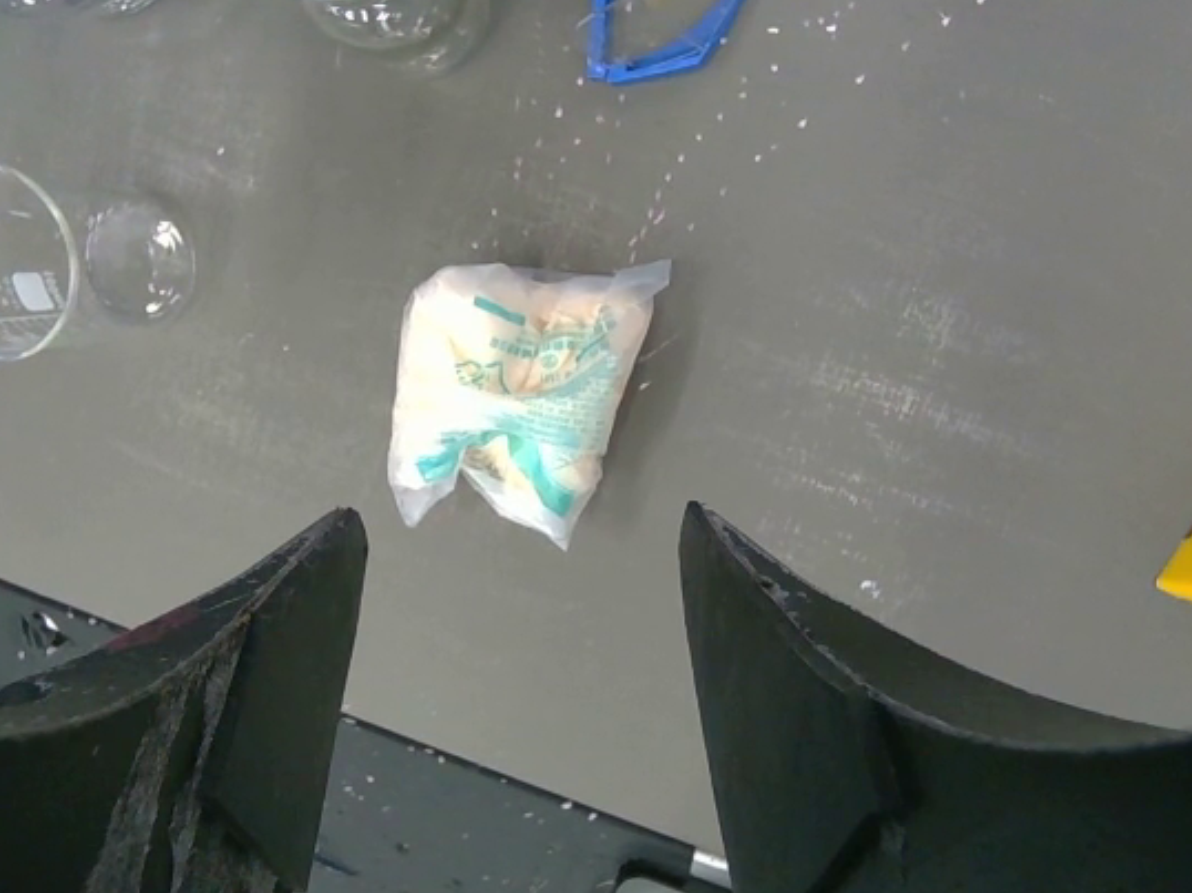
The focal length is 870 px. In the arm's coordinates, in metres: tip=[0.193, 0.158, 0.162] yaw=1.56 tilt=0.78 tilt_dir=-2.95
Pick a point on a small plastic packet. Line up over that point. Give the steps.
Small plastic packet: at (517, 397)
Spot straight below the gripper: (597, 432)
Error right in the image ≈ -0.025 m
Error up in the image ≈ 0.010 m
Image right, in the arm's axes = (cos(yaw), sin(yaw)) = (cos(1.56), sin(1.56)) = (0.011, 1.000)
Image up, in the arm's axes = (-sin(yaw), cos(yaw)) = (-1.000, 0.011)
Move = error right * image right + error up * image up = -0.025 * (0.011, 1.000) + 0.010 * (-1.000, 0.011) = (-0.010, -0.025) m
Goal = tip + move = (0.193, 0.158) + (-0.010, -0.025) = (0.183, 0.133) m
Length of the move = sqrt((-0.010)^2 + (-0.025)^2) = 0.027 m
Already lined up (within 0.02 m)? 0.027 >= 0.02, so no
